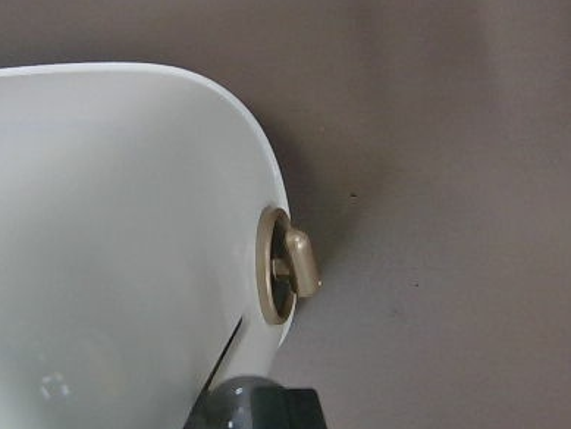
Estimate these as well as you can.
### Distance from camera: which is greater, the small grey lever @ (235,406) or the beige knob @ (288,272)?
the beige knob

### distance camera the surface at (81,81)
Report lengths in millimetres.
222 millimetres

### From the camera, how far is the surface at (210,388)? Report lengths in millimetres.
183 millimetres

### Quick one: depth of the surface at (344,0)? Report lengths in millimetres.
231 millimetres

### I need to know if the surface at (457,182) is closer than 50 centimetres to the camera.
yes

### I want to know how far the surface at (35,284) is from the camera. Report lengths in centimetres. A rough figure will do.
14 centimetres

